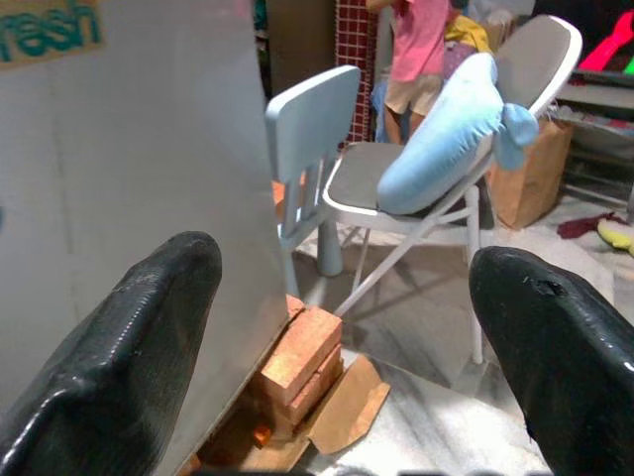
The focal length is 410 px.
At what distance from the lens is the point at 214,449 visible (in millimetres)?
819

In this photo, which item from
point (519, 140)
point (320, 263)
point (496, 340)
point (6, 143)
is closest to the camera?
point (496, 340)

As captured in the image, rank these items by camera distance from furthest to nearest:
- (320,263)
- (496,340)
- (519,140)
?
1. (320,263)
2. (519,140)
3. (496,340)

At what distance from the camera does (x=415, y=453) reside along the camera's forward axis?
816 mm

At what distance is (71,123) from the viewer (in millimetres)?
328

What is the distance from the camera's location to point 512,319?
8.2cm

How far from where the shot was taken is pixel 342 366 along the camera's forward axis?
3.050 feet

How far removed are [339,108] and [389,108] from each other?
0.742 meters

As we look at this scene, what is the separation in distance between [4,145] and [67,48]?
0.089 meters

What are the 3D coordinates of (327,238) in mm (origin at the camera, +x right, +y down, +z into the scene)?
(21, -1, 1151)

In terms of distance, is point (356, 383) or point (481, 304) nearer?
point (481, 304)

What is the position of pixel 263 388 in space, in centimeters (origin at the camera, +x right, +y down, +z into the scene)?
(-11.1, 29.1, 78.3)

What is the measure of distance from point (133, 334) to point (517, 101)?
0.757m

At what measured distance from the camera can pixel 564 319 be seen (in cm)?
6.9

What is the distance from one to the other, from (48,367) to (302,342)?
0.781m

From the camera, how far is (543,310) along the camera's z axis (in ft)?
0.239

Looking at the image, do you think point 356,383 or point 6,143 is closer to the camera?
point 6,143

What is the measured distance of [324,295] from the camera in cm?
115.8

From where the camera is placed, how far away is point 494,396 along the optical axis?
0.907m

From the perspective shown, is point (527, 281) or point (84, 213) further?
point (84, 213)

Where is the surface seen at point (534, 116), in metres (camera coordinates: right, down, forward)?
(0.336, -0.192, 0.626)

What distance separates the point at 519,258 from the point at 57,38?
0.358 metres

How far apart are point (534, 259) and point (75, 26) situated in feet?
1.208
